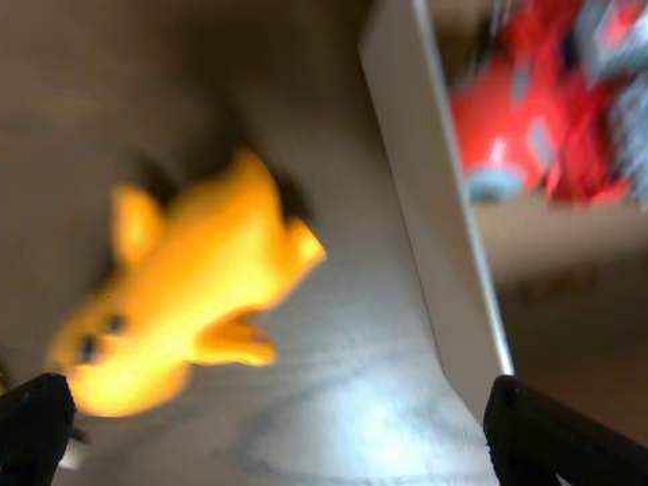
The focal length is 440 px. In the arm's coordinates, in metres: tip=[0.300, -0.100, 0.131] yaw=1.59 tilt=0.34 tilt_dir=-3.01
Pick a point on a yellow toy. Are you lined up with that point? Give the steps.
Yellow toy: at (212, 255)
Going straight down, the gripper lands at: (279, 294)
Offset right in the picture ≈ -0.028 m
Offset up in the picture ≈ 0.019 m
Picture right, in the arm's axes = (cos(yaw), sin(yaw)) = (cos(1.59), sin(1.59)) = (-0.019, 1.000)
Picture up, in the arm's axes = (-sin(yaw), cos(yaw)) = (-1.000, -0.019)
Move = offset right × picture right + offset up × picture up = -0.028 × (-0.019, 1.000) + 0.019 × (-1.000, -0.019) = (-0.018, -0.028) m
New position = tip + move = (0.300, -0.100) + (-0.018, -0.028) = (0.282, -0.128) m
Length of the move = √((-0.018)² + (-0.028)²) = 0.033 m
Lined up (within 0.02 m)? 0.033 ≥ 0.02, so no
